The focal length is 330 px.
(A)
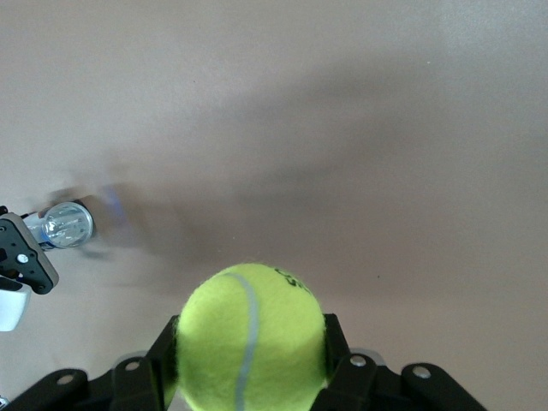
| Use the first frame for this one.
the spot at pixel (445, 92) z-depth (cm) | 28.6 |
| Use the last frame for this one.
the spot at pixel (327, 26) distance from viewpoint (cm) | 30.0 |
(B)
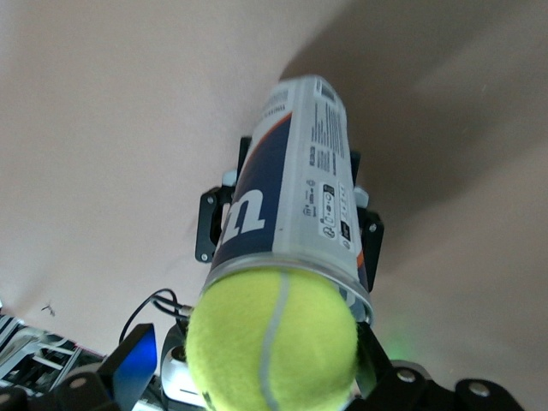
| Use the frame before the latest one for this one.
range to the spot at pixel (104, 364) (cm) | 77.8 |
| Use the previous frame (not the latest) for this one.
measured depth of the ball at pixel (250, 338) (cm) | 11.0 |
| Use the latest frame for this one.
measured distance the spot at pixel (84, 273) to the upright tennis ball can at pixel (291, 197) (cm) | 66.7 |
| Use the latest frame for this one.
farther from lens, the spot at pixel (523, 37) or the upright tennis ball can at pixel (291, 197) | spot at pixel (523, 37) |
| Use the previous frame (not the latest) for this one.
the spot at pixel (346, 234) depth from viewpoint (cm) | 38.5 |
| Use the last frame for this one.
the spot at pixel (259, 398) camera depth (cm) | 10.9 |
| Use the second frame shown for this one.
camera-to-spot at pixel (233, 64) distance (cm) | 28.4 |
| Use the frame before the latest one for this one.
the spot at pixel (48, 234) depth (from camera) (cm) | 48.7 |
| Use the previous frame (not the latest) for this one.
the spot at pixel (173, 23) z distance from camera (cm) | 35.6 |
